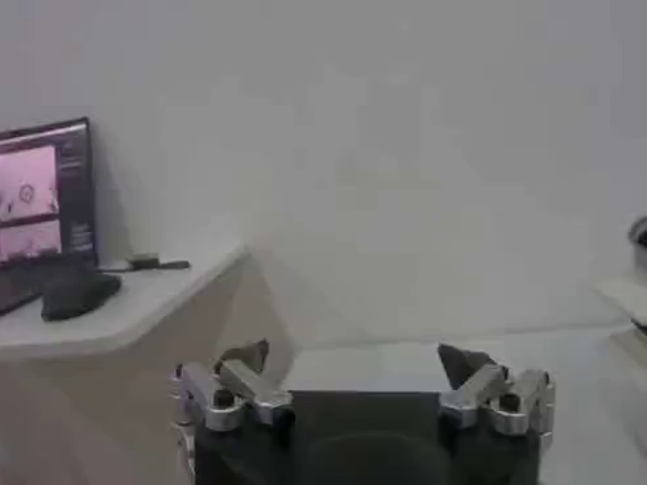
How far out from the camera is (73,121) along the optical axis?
2.431 ft

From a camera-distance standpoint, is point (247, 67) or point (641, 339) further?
point (247, 67)

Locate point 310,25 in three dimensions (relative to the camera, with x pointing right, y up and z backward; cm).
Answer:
(-1.9, 32.2, -64.9)

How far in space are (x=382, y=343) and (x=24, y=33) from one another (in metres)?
0.786

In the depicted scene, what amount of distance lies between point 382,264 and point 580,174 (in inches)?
12.71

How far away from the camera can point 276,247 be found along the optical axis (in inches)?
28.75

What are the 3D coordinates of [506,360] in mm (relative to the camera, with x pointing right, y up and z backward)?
(263, -169, -613)

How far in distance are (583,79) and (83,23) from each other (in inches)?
30.31

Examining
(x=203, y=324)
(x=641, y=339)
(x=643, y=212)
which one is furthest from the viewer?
(x=203, y=324)

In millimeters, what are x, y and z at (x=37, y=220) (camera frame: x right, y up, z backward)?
(-481, 36, -743)

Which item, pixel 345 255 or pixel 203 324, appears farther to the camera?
pixel 203 324

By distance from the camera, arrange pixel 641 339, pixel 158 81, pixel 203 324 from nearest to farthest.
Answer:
pixel 641 339 < pixel 158 81 < pixel 203 324

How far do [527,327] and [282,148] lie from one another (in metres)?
0.484

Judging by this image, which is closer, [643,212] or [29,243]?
[643,212]

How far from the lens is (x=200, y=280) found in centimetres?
56.6

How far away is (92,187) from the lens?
0.732 meters

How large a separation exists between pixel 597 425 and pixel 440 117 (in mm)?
445

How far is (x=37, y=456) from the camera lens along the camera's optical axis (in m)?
0.901

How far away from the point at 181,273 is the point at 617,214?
2.090ft

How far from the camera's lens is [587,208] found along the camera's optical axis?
63.6 centimetres

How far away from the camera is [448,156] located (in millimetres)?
654

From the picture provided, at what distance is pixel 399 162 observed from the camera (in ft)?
2.192

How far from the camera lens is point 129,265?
0.669 m
